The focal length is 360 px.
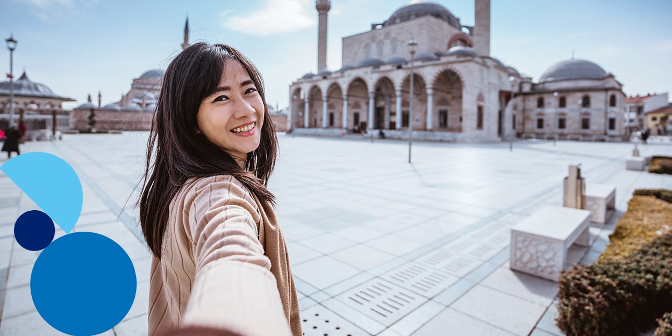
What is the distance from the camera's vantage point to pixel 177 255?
1.11 m

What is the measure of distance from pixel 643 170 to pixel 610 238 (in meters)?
13.3

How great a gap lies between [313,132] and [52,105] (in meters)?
26.0

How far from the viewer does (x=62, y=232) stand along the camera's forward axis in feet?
17.7

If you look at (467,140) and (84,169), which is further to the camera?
(467,140)

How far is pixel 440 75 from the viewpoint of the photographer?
3888 centimetres

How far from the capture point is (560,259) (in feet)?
13.4

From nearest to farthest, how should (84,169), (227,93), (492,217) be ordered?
1. (227,93)
2. (492,217)
3. (84,169)

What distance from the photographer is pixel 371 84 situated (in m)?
40.7

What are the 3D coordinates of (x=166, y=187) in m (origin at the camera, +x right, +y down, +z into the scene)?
(-0.62, 0.07, 1.32)

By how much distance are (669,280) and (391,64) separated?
38.5 metres

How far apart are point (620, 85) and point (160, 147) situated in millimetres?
58859

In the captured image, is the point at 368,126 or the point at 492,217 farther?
the point at 368,126

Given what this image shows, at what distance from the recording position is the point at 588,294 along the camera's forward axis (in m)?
2.93

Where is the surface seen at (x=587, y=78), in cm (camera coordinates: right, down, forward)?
(3275, -1170, 4731)

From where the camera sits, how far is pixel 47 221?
139 centimetres

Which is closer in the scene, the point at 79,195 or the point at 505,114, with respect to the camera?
the point at 79,195

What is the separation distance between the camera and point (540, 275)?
4199 millimetres

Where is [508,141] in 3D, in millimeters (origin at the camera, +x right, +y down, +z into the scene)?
(18345, -2862, 38656)

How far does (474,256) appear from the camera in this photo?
4.78m

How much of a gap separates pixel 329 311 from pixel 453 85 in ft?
133

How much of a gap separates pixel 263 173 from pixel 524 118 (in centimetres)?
5313

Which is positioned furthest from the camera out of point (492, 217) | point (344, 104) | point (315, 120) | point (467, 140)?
point (315, 120)
